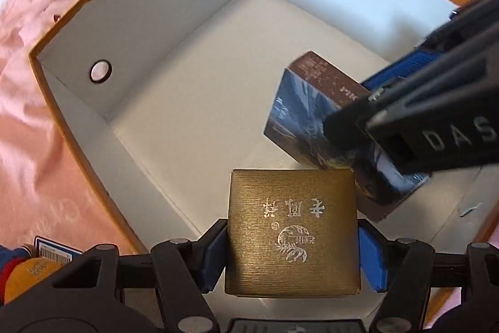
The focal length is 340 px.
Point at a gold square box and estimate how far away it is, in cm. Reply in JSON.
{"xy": [293, 223], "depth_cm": 13.5}
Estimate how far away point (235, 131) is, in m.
0.271
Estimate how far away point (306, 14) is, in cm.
30.4
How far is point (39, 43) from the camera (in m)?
0.190
